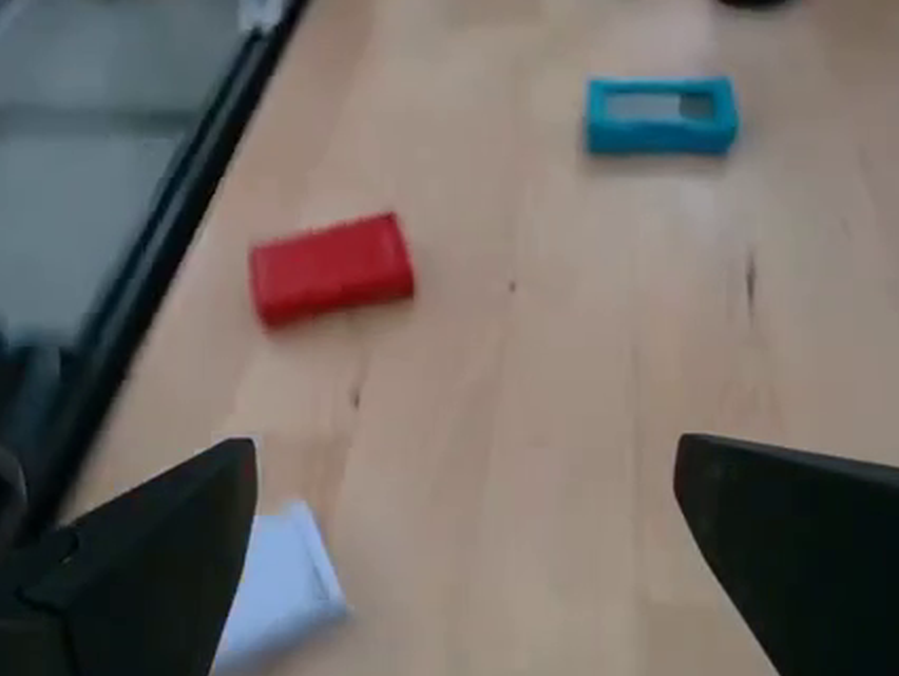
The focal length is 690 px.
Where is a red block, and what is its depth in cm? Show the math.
Pixel: (332, 269)
Endpoints: (251, 288), (405, 253)
Size in pixels = √((405 - 251)² + (288 - 253)²) = 158 px
True size ≈ 6.0 cm
Depth = focal length · true size / size in pixels = 690 · 6.0 / 158 = 26.2 cm
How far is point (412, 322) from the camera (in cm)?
26.4
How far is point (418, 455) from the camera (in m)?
0.23
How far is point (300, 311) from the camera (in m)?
0.27
